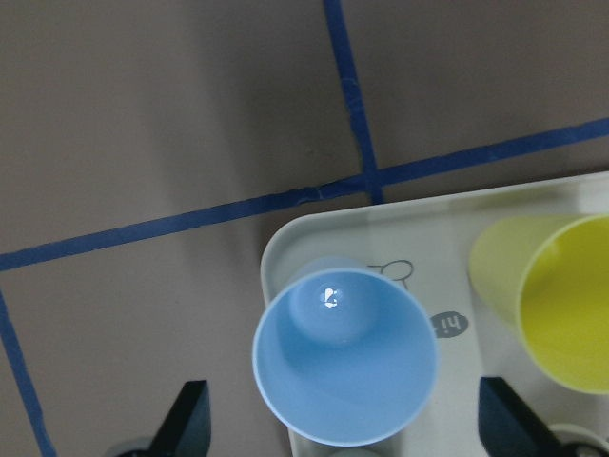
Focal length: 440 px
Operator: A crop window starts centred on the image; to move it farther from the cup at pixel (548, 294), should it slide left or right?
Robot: Left
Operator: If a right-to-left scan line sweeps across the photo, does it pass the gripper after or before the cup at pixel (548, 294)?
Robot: After
